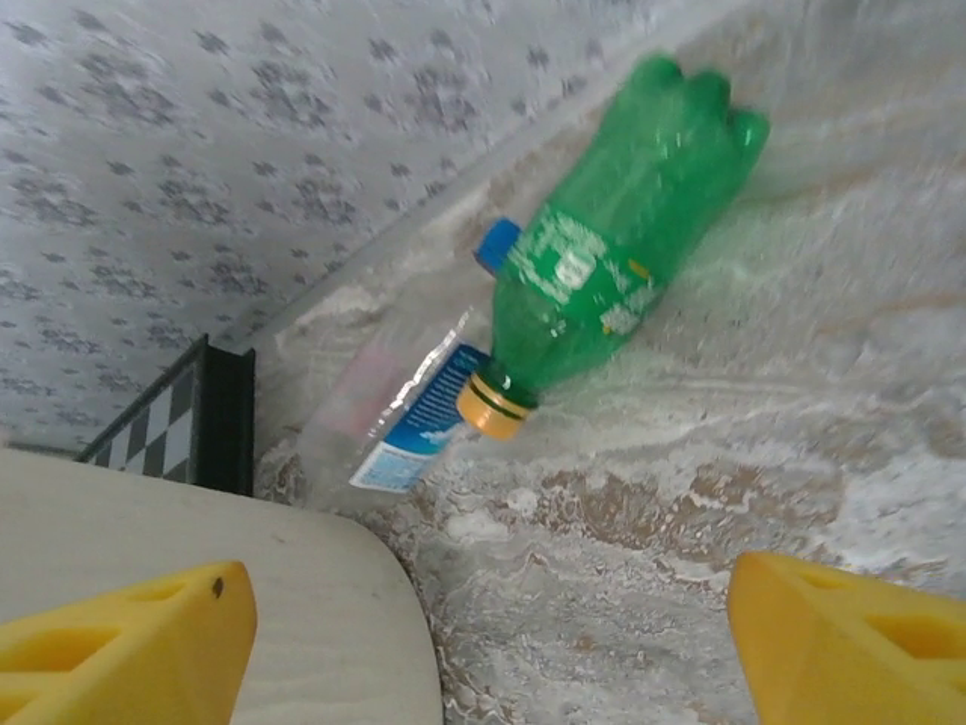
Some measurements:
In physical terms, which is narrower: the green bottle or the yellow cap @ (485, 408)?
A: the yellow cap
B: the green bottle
A
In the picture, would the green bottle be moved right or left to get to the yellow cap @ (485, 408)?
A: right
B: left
B
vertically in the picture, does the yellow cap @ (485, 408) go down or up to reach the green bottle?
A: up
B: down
A
